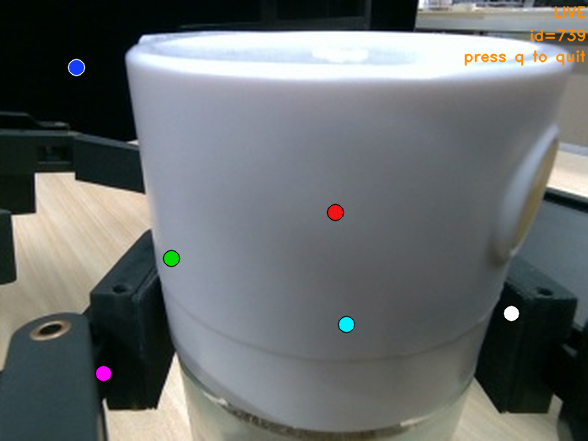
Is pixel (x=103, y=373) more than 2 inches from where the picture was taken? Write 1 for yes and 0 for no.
1
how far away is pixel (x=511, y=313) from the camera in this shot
Approximately 3.0 inches
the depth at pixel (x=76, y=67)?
Approximately 44.0 inches
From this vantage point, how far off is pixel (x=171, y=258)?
Approximately 2.5 inches
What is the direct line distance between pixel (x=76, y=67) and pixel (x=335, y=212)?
Approximately 52.0 inches
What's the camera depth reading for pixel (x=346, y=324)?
Approximately 2.2 inches
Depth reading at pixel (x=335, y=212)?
Approximately 1.9 inches
